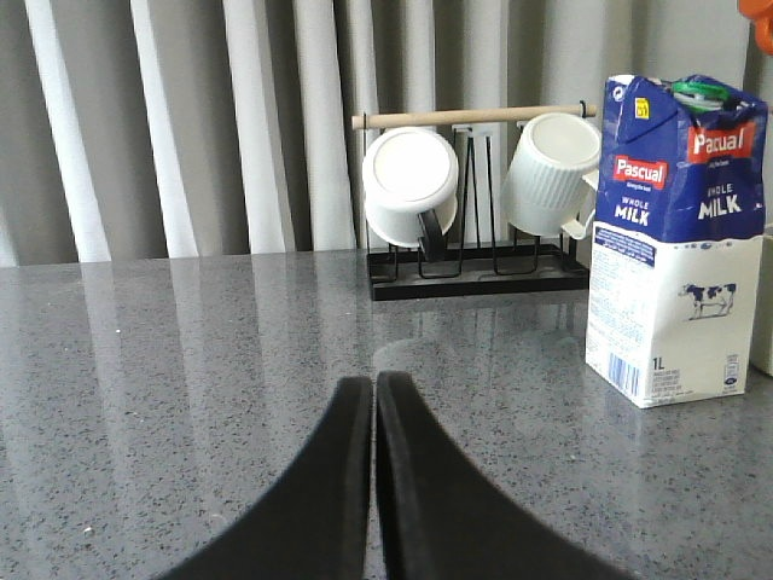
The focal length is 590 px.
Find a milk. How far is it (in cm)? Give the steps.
Location: (676, 241)
Endpoints: (663, 403), (691, 76)
Size in the image = √((691 − 663)² + (403 − 76)²) = 328 px
Physical size ≈ 19.6 cm
Distance from the camera = focal length × physical size ÷ size in the image = 590 × 19.6 ÷ 328 = 35.3 cm
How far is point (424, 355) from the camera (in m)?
0.462
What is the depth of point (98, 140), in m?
0.743
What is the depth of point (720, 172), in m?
0.331
